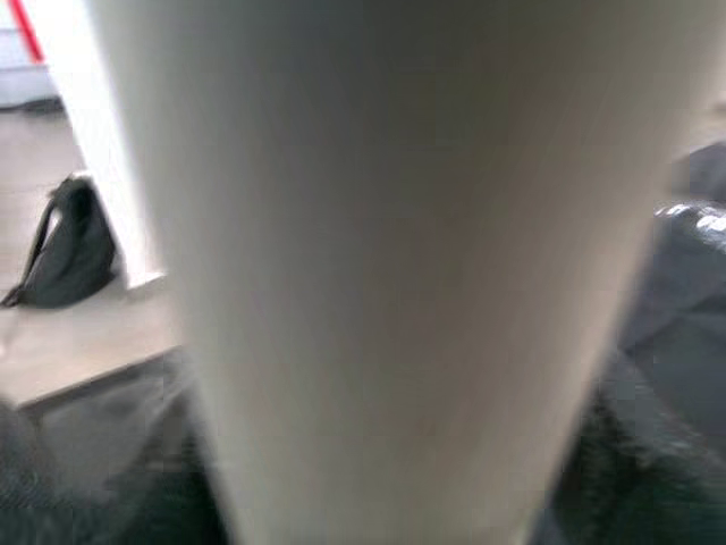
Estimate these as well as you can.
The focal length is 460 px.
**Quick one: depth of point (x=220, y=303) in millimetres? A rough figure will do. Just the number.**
56

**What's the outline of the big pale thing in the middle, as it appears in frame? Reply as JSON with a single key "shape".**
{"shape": "tapered, wider at the top and narrower at the bottom"}

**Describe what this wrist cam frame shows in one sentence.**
A blurry pale grey surface fills most of the view up close, with a black bag on a light floor at left and dark, partly shiny material along the bottom and right.

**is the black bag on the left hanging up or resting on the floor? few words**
Resting on the floor

